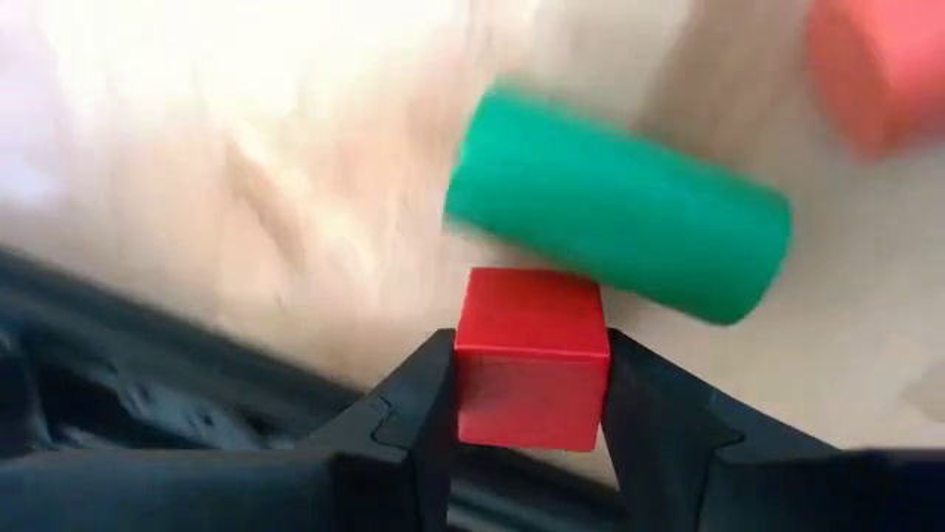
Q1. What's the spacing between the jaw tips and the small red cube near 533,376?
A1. About 19mm

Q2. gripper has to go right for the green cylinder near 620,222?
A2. Yes

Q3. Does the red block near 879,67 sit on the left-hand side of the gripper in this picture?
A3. No

